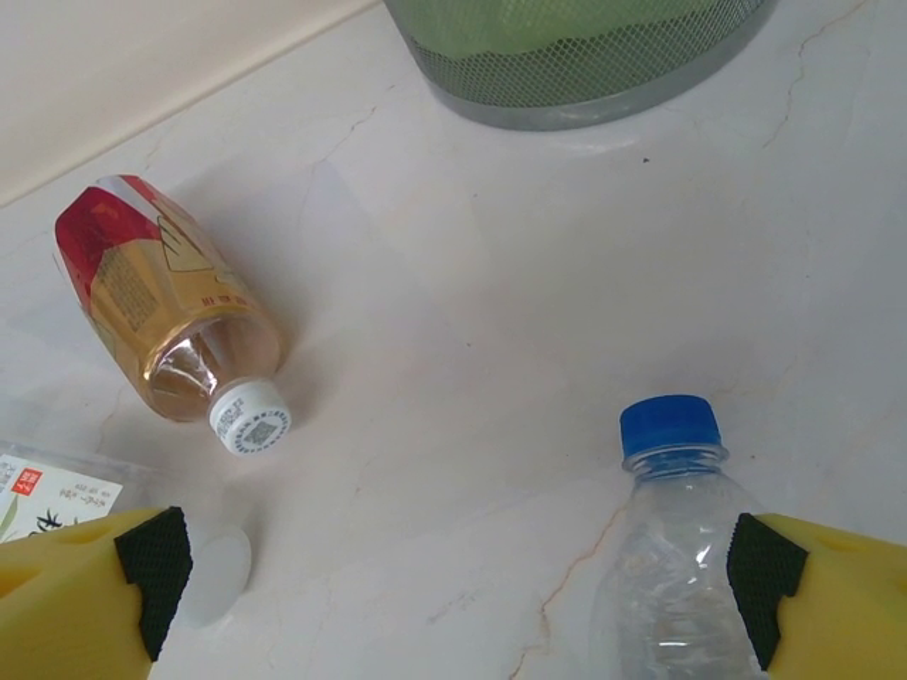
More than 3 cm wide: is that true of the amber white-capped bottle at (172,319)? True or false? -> true
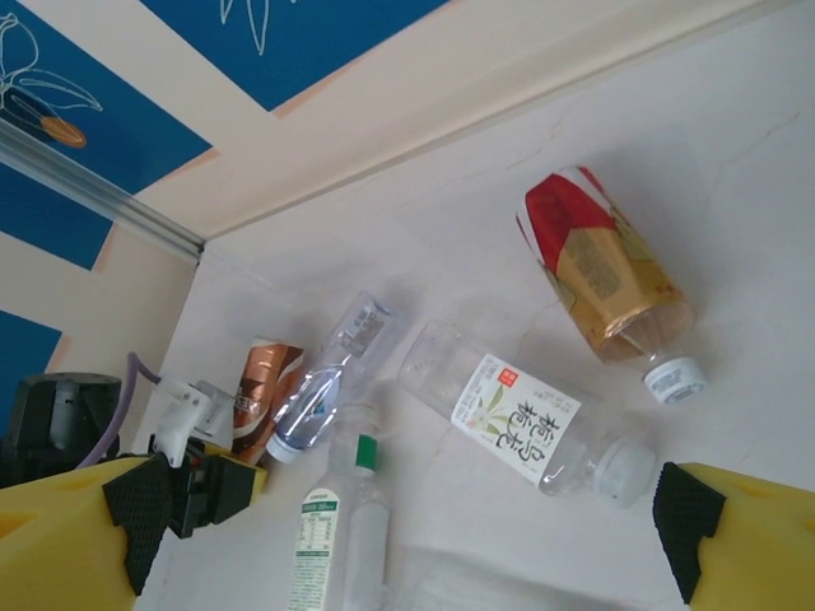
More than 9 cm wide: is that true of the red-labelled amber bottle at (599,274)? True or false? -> false
